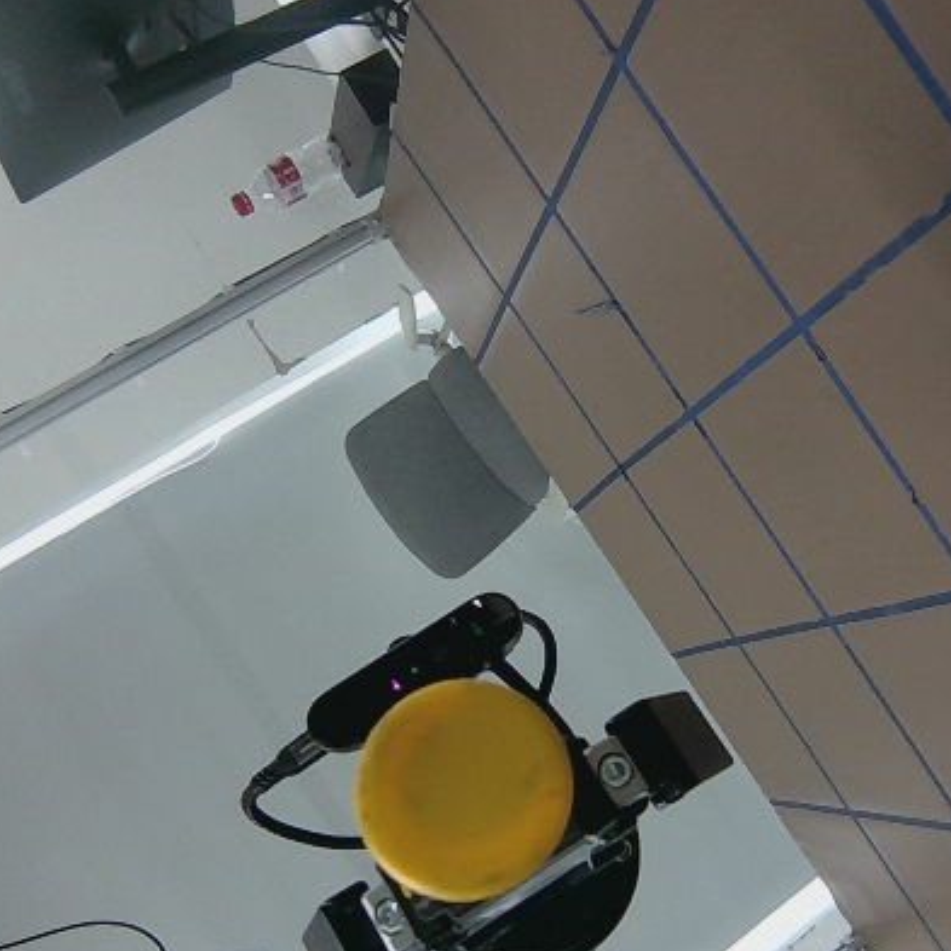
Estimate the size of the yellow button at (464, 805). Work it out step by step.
Actual size: about 4.4 cm
Edges: (464, 681), (464, 901)
Size in pixels = 901 - 681 = 220 px
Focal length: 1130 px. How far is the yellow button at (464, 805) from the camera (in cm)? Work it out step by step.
Distance from the camera = focal length * actual size / size in pixels = 1130 * 4.4 / 220 = 22.6 cm
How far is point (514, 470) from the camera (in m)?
2.283
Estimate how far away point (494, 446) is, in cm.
228.6
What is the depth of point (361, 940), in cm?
34.3
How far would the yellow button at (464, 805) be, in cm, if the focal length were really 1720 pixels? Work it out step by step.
Distance from the camera = focal length * actual size / size in pixels = 1720 * 4.4 / 220 = 34.4 cm
